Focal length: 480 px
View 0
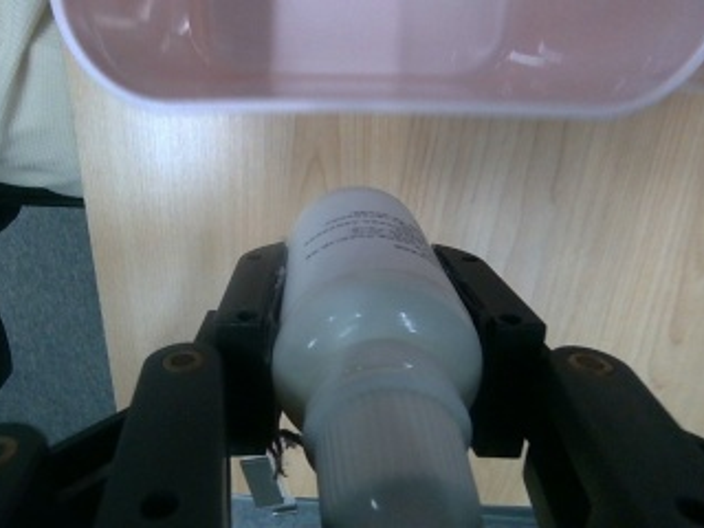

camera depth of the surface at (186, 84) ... 9 in
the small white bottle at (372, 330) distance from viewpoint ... 3 in
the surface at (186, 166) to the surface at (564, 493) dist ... 9 in
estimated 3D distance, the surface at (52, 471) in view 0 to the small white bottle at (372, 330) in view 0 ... 2 in
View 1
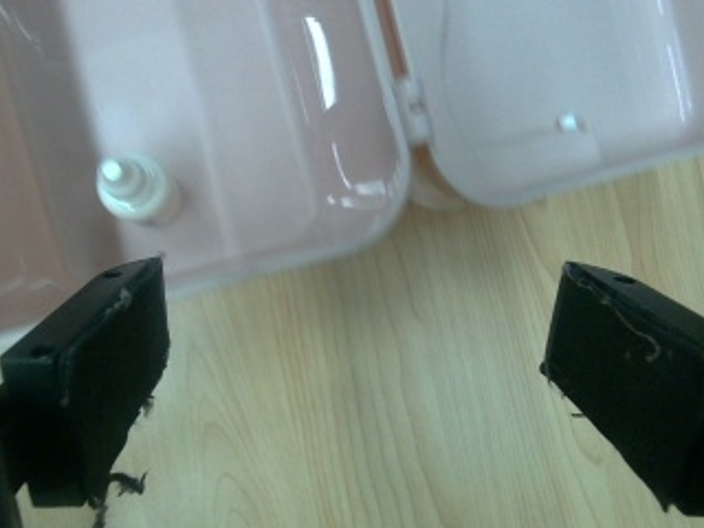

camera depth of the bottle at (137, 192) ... 8 in
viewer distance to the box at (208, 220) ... 10 in
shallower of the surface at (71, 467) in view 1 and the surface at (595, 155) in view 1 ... the surface at (71, 467) in view 1
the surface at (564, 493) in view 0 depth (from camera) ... 3 in
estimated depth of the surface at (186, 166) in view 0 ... 10 in
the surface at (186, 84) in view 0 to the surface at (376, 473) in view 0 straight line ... 8 in
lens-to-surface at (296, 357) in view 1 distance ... 11 in
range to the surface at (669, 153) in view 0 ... 10 in
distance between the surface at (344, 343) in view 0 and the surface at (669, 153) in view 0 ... 10 in
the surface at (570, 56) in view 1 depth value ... 12 in
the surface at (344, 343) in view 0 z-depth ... 3 in
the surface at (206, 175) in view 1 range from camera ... 10 in
